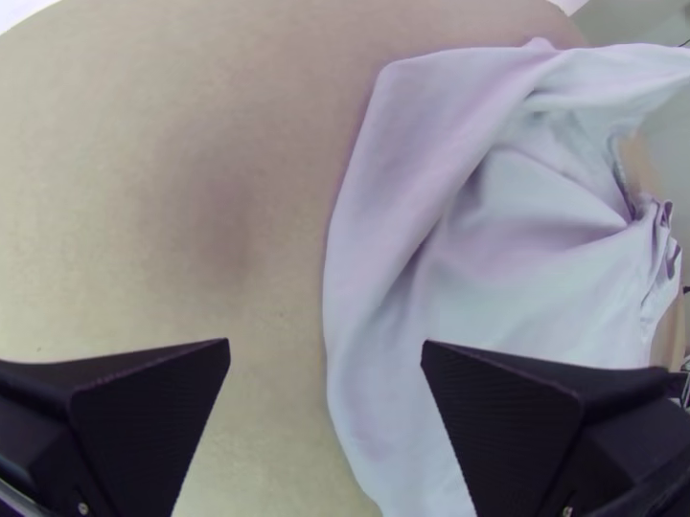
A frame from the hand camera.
### Which lies at the greater depth: the spot at (471, 100) or the spot at (438, 36)?
a. the spot at (471, 100)
b. the spot at (438, 36)
b. the spot at (438, 36)

### Need the camera-distance difference: the spot at (416, 267) minus the spot at (195, 395).
a. 6 inches
b. 3 inches
b. 3 inches

### Estimate the true distance between the spot at (434, 187) and the spot at (438, 36).
a. 6 inches
b. 3 inches
c. 12 inches
a. 6 inches

### How far from the camera would you say the spot at (434, 187) is?
a. 2 inches
b. 1 inch
c. 6 inches
d. 3 inches
c. 6 inches

### what is distance of the spot at (65, 358) to the camera
a. 4 inches
b. 6 inches
c. 2 inches
d. 3 inches
a. 4 inches

